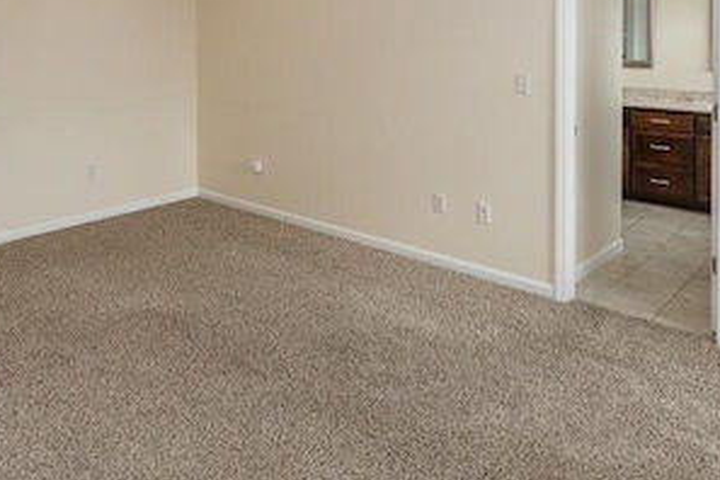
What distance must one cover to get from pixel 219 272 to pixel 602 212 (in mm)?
2513

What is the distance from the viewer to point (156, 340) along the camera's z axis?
368 centimetres

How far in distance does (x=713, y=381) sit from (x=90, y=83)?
462 centimetres

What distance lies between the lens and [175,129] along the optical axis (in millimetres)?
6254

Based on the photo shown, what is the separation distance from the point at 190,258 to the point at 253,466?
8.18ft

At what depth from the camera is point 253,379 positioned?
331 cm

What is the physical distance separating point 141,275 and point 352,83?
1.93 metres

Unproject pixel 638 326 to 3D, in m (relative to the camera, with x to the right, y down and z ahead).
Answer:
(1.42, 0.43, 3.94)

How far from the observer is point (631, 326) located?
3937 millimetres

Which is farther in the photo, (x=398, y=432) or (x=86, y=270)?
(x=86, y=270)

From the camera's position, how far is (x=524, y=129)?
428cm

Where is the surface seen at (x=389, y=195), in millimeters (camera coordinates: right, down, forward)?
(191, -319, 5060)

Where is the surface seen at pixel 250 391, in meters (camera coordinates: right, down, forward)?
(-0.47, 0.64, 3.20)

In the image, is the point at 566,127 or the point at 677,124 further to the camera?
the point at 677,124

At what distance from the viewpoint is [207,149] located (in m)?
6.37

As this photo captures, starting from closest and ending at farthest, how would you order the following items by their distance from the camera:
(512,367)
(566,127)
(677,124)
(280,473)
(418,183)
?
(280,473) → (512,367) → (566,127) → (418,183) → (677,124)

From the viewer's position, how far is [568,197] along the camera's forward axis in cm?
418

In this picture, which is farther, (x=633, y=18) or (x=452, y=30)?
(x=633, y=18)

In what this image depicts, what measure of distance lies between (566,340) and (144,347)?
6.80 feet

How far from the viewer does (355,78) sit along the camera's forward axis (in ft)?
16.6

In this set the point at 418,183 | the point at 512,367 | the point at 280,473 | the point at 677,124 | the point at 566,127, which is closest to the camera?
the point at 280,473

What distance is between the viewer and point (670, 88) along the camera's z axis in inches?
263

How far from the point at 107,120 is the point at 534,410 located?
4136 mm
